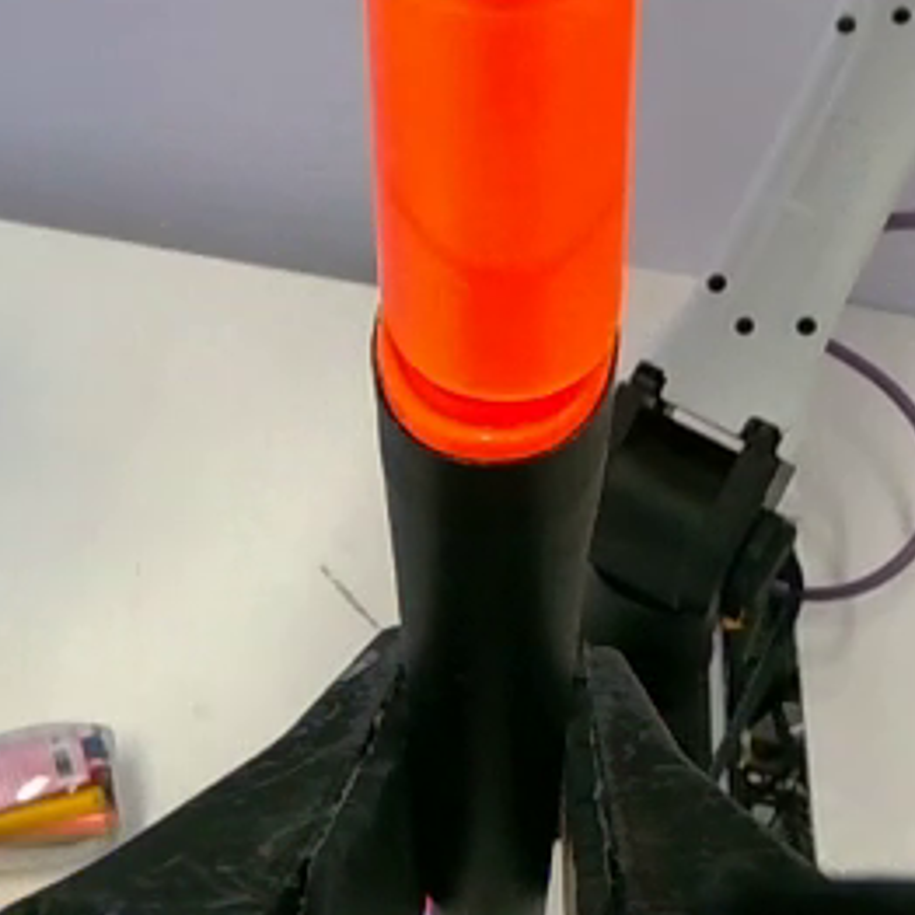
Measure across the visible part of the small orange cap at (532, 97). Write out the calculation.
Actual size ~ 1.4 cm
Edge pixels: (375, 97), (630, 97)
Apparent size = 630 - 375 = 255 px
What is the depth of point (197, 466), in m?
0.652
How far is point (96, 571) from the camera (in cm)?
59.7
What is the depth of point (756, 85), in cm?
72.3
